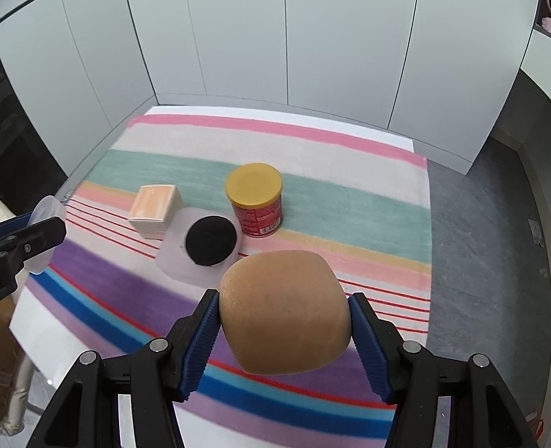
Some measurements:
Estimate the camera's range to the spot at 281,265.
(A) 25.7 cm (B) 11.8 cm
B
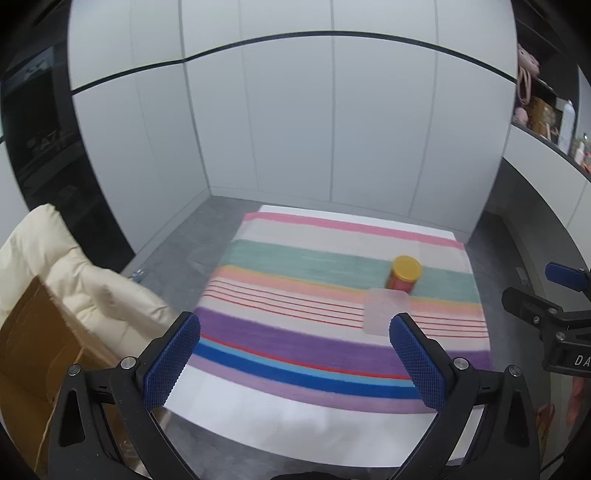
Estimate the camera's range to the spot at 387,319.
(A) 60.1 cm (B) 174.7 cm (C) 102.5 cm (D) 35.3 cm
D
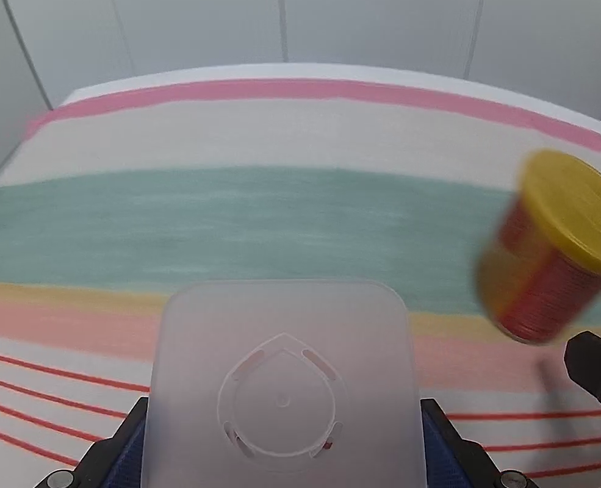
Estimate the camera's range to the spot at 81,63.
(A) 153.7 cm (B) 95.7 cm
B
